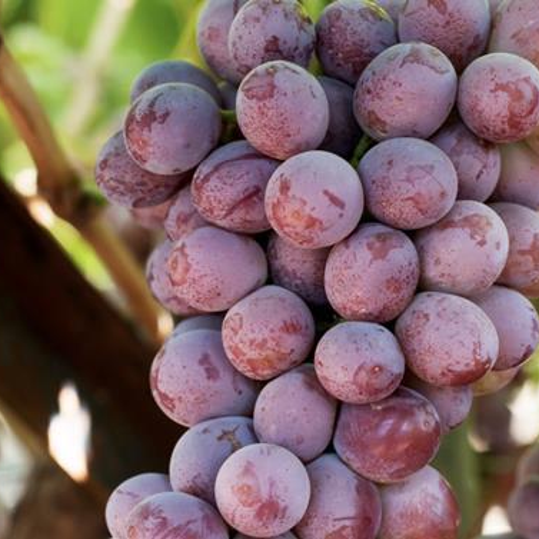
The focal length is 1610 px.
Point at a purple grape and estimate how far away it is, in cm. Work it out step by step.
Position in the image: (199, 381)
Endpoints: (156, 356), (252, 409)
Size in pixels = √((252 - 156)² + (409 - 356)²) = 110 px
Real size ≈ 2.4 cm
Depth = focal length · real size / size in pixels = 1610 · 2.4 / 110 = 35.1 cm
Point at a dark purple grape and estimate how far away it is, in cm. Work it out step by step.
Position in the image: (388, 436)
Endpoints: (336, 449), (441, 423)
Size in pixels = √((441 - 336)² + (449 - 423)²) = 108 px
Real size ≈ 2.2 cm
Depth = focal length · real size / size in pixels = 1610 · 2.2 / 108 = 32.8 cm
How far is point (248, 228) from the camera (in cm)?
35.1
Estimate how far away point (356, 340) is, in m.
0.33
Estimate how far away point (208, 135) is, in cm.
35.8
